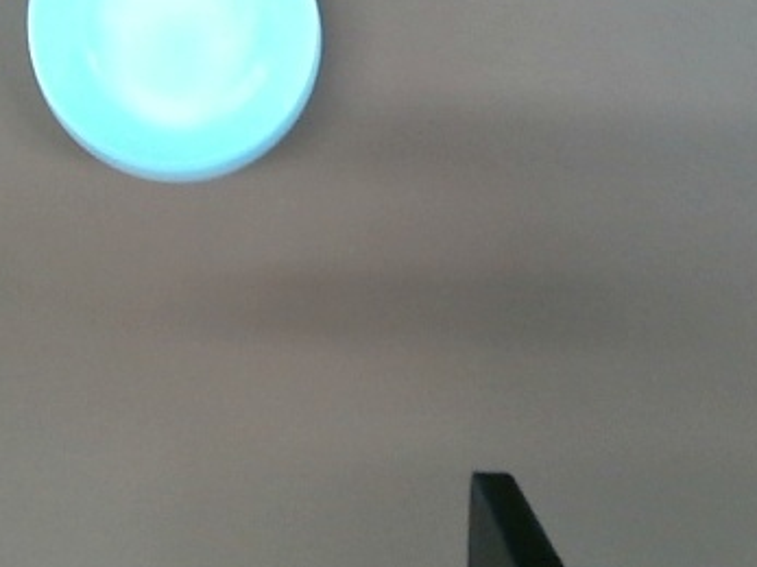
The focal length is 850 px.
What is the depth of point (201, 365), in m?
0.433
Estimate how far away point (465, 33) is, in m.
0.403
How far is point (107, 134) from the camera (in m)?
0.382
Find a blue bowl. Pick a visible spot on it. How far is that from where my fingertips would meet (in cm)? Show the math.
Where the fingertips would meet: at (229, 491), depth ≈ 16.4 cm
Blue bowl: at (173, 33), depth ≈ 38.6 cm
Ahead = object depth - fingertip depth = 38.6 - 16.4 = 22.2 cm
Right of the fingertips ≈ -4.0 cm
Down from the fingertips ≈ -12.9 cm
Straight-line distance = √(ahead² + right² + down²) = √(22.2² + (-4.0)² + (-12.9)²) = 26.0 cm
